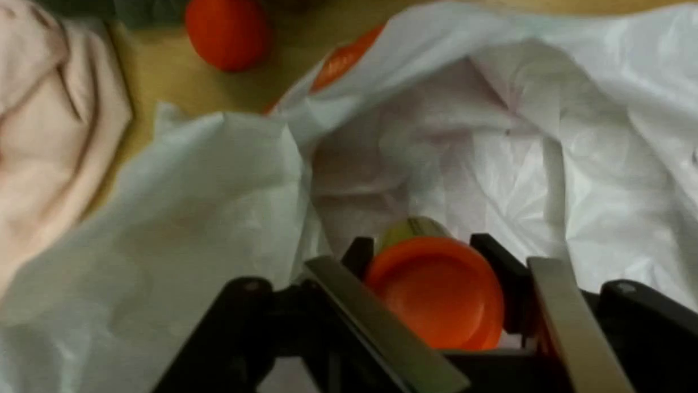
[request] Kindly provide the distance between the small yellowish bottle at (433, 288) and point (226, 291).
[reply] 6.0cm.
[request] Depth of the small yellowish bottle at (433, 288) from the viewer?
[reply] 12.6cm.
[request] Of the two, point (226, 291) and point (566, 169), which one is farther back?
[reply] Point (566, 169).
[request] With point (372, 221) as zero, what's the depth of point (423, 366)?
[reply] -17.6cm.
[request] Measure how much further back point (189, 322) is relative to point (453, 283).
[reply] 3.8cm.
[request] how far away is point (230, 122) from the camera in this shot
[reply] 18.6cm.
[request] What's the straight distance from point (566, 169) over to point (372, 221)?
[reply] 11.1cm.
